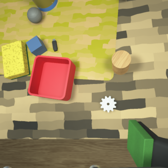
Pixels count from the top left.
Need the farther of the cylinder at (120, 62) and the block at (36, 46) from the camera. The block.
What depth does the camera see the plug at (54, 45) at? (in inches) Around 16.5 inches.
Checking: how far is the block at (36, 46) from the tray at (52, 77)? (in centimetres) Around 9.2 centimetres.
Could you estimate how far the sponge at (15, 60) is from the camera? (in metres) Around 0.409 metres.
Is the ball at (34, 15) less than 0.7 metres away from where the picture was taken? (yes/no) Yes.
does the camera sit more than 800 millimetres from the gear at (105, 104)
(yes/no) No.
